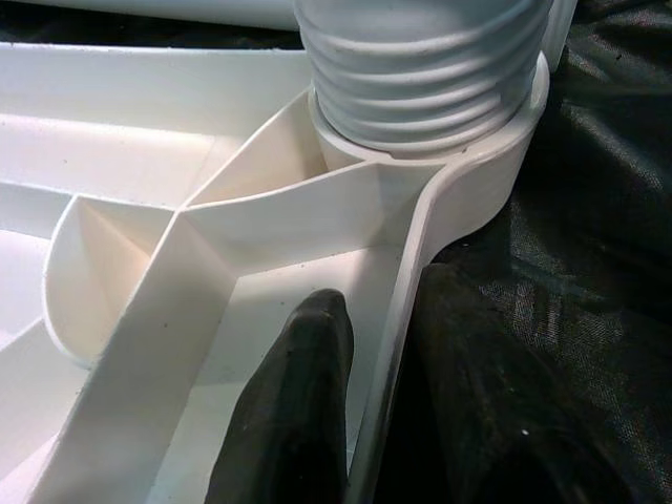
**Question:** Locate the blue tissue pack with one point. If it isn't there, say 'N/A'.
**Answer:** N/A

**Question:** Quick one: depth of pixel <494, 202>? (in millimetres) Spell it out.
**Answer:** One hundred two millimetres.

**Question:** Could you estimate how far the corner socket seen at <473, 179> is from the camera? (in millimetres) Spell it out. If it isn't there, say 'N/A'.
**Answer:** Eighty-nine millimetres.

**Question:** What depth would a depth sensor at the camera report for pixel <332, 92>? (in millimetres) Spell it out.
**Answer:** Eighty-six millimetres.

